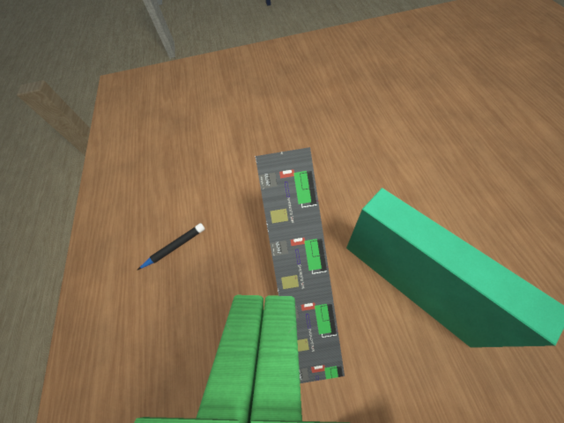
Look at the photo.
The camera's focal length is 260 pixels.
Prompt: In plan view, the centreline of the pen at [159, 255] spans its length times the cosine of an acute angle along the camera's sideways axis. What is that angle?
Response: Approx. 37°.

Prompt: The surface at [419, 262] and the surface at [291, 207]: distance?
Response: Approx. 11 centimeters.

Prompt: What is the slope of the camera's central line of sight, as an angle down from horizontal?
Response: Approx. 61°.

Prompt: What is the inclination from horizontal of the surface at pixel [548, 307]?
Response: Approx. 0°.

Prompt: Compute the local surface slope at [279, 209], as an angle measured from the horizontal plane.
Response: Approx. 33°.

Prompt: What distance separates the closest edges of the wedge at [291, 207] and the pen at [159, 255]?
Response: Approx. 8 centimeters.

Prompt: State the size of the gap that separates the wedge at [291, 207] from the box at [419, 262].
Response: Approx. 3 centimeters.

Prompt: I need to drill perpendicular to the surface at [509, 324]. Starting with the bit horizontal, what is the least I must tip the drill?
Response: Approx. 0°.

